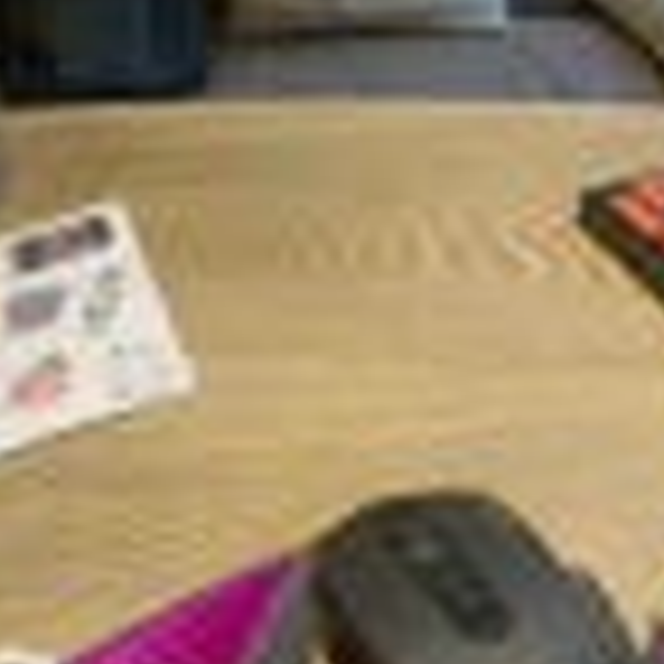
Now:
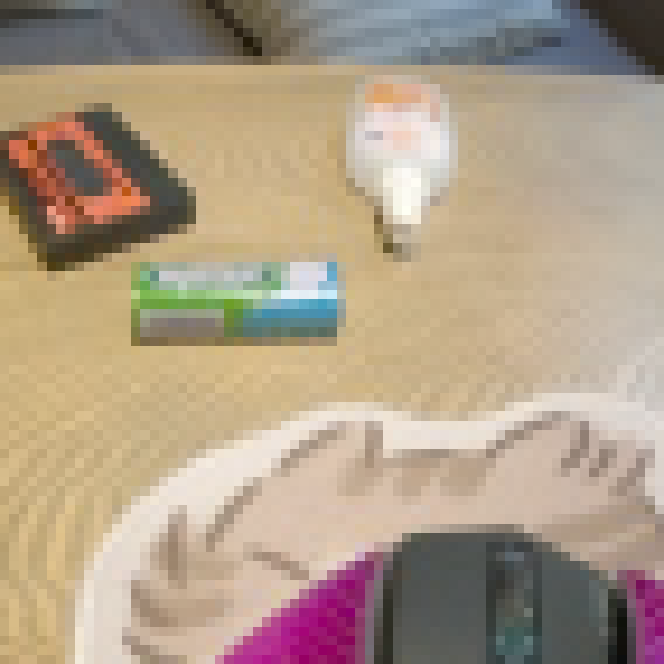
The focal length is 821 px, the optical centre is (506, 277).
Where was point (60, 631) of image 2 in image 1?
out of view
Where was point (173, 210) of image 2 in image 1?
out of view
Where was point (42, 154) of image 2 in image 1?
out of view
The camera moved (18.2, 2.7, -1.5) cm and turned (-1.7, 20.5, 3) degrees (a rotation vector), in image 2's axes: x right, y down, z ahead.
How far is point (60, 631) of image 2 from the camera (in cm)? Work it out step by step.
Same point in image 1: out of view, so can't triangulate
Depth ≈ 20.2 cm
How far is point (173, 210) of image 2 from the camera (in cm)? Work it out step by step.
Same point in image 1: out of view, so can't triangulate
Depth ≈ 36.3 cm
